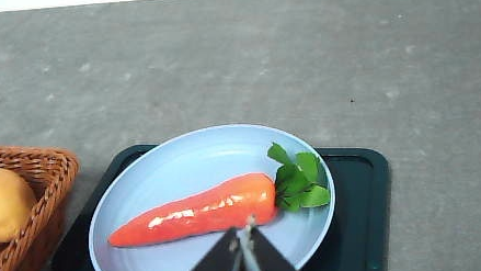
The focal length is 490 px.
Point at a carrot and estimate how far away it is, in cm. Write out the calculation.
Pixel: (222, 206)
Edges: (126, 222), (275, 194)
Apparent span = √((275 − 126)² + (222 − 194)²) = 152 px
Physical span ≈ 12.1 cm
Distance = focal length × physical span / apparent span = 490 × 12.1 / 152 = 39.0 cm
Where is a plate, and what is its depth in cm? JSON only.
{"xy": [197, 159], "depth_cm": 46.0}
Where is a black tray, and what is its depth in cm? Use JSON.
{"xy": [346, 267], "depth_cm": 35.8}
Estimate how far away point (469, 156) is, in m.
0.419
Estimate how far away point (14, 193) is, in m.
0.419
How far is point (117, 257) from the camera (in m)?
0.392
